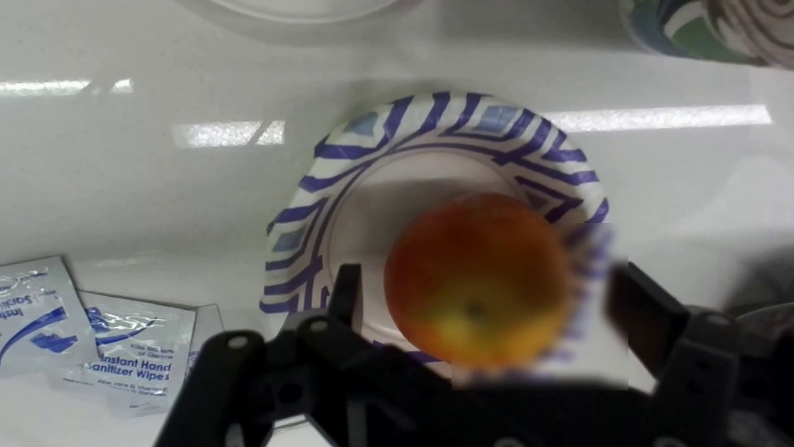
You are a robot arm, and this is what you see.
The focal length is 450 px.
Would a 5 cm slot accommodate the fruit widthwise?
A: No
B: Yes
A: No
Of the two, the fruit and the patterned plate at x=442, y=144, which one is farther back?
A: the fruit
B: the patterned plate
B: the patterned plate
